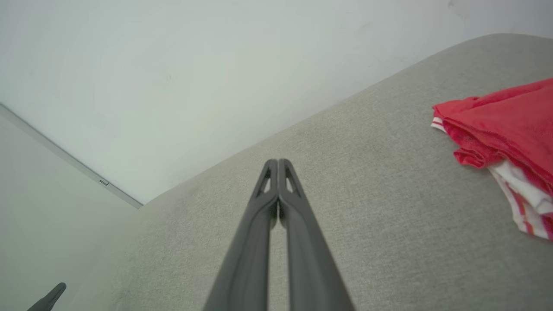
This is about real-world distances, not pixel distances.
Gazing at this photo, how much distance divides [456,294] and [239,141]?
2.275 ft

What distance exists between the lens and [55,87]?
717 millimetres

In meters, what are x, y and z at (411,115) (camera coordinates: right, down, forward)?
(0.188, -0.051, 0.288)

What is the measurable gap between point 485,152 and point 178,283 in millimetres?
402

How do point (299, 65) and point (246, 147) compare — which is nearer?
point (299, 65)

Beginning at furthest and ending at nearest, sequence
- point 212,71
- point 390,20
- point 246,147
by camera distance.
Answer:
point 246,147 > point 212,71 > point 390,20

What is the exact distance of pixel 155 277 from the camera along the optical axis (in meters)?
0.34

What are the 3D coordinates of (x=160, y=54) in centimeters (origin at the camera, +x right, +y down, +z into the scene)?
(-34.4, -29.3, 61.5)

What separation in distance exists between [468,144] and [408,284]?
5.61 inches

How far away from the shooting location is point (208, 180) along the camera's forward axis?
0.51 meters

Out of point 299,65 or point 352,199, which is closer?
point 352,199

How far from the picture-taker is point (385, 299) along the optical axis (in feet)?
0.55

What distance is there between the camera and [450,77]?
309 mm

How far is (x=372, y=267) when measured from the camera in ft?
0.61

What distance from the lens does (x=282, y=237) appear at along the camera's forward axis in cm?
25.8

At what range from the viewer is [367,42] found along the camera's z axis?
0.54 m

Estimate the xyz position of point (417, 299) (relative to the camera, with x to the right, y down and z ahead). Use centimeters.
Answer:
(10.9, 11.4, 15.6)

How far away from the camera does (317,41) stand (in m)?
0.55

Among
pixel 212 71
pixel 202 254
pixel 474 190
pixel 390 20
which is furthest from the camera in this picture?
pixel 212 71

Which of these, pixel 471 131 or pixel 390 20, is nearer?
pixel 471 131

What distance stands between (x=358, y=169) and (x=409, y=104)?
5.42 inches

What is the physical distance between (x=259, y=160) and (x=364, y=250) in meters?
0.28
